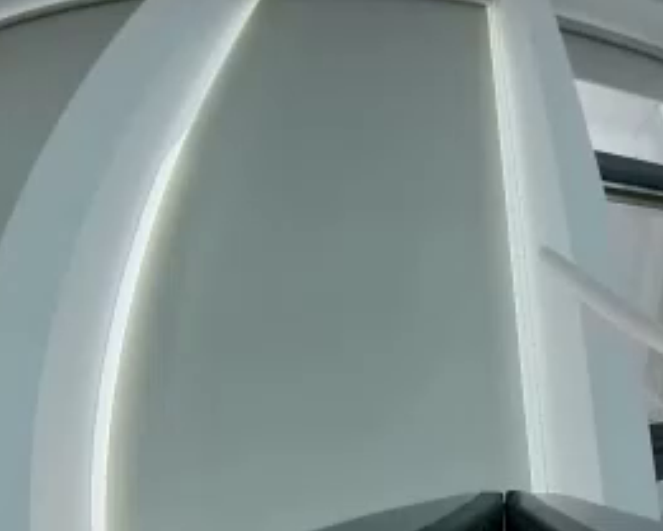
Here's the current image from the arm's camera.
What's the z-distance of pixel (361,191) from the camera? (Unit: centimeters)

88.2 cm.

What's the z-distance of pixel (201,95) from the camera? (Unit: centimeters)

109.8 cm.

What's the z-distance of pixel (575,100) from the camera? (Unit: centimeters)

69.7 cm.

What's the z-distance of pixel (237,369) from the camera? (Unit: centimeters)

74.9 cm.

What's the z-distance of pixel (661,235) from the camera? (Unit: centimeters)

94.0 cm.

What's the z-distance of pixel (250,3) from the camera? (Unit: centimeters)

129.1 cm.

